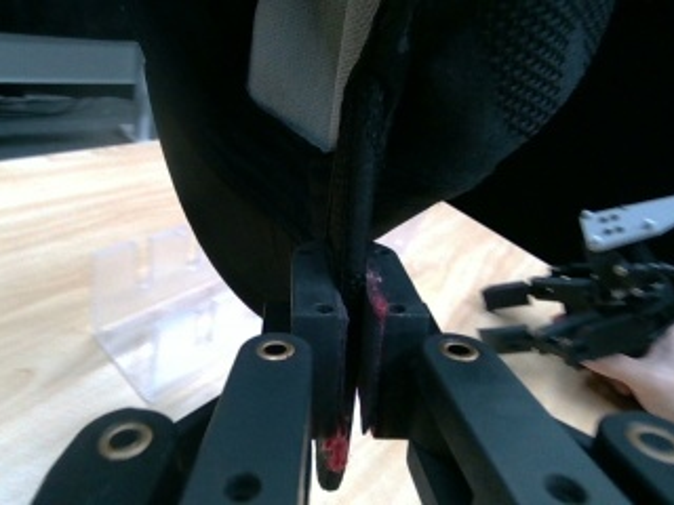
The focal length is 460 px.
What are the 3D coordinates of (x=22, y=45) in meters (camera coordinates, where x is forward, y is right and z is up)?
(1.327, -0.979, 0.646)

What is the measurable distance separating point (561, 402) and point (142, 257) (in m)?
0.335

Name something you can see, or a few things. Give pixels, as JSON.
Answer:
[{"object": "tan inner label", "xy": [302, 64]}]

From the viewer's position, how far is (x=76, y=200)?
38.3 cm

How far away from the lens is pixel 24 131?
1.578m

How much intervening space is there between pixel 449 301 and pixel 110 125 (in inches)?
72.37

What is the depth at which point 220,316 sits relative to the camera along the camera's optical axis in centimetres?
26.4

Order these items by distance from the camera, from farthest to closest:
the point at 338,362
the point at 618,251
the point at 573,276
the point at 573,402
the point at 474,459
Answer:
1. the point at 573,276
2. the point at 573,402
3. the point at 618,251
4. the point at 338,362
5. the point at 474,459

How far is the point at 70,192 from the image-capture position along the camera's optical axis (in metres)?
0.388

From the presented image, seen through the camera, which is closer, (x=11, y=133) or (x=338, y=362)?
(x=338, y=362)

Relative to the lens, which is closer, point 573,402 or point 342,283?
point 342,283

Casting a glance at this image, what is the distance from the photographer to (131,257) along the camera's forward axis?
26.8 centimetres

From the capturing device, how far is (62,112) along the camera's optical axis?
1.779m

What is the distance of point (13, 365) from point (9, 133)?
1.705 metres

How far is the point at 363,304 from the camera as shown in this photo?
0.090m

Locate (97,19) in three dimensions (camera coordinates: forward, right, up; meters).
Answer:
(1.620, -0.892, 0.869)

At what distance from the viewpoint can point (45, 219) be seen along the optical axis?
35.1cm

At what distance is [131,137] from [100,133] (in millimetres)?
120
